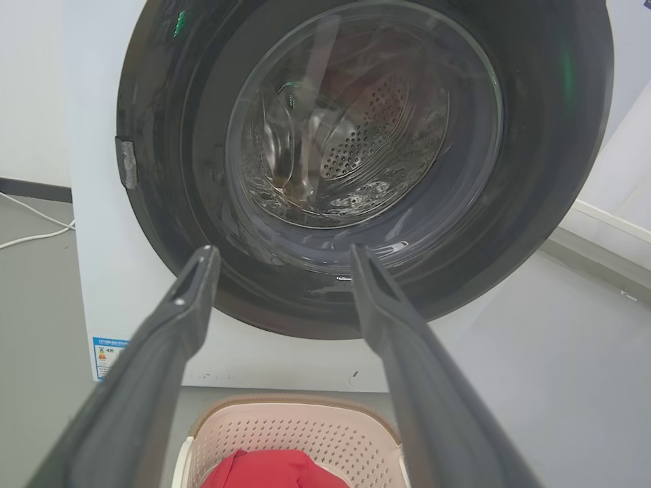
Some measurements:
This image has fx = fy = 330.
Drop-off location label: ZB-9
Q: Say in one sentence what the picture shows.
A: The picture shows a gripper in front of a white washing machine with a dark round door, with a basket holding red fabric nearby.
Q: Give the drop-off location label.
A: ZB-9
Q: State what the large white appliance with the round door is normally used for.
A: It is normally used for washing clothes.
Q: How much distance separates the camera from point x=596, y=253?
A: 1719 millimeters
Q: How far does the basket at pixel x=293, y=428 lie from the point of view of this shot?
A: 527 millimeters
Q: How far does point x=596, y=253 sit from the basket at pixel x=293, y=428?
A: 1834 millimeters
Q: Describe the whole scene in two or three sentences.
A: A white front-loading washing machine with a large dark round door stands on a grey floor. Below it in the view is a light-coloured basket with small holes, holding a red cloth item. Two grey gripper fingers reach in from the bottom of the view.
